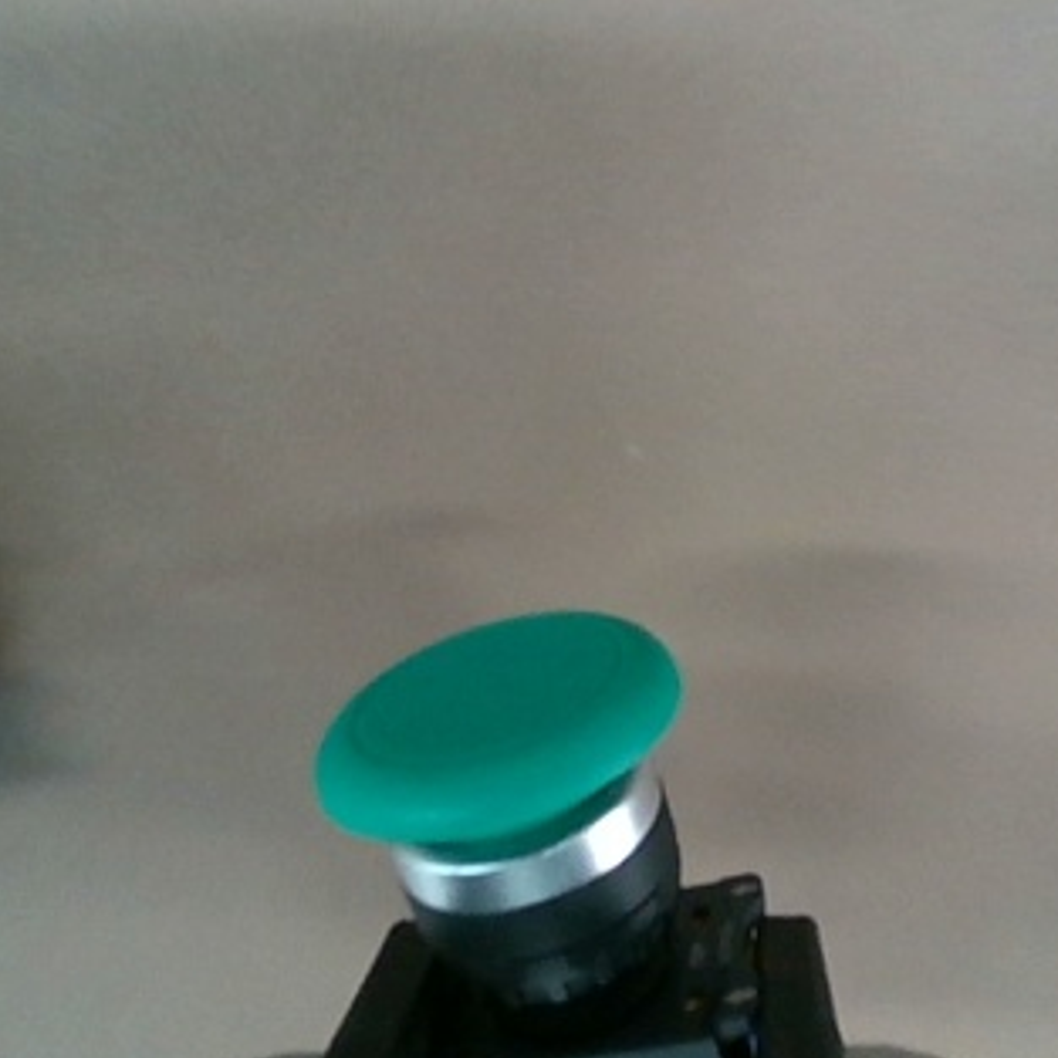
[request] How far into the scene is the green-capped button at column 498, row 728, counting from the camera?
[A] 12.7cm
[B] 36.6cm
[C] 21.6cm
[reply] [A] 12.7cm
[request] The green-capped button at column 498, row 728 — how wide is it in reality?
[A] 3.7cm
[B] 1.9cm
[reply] [A] 3.7cm
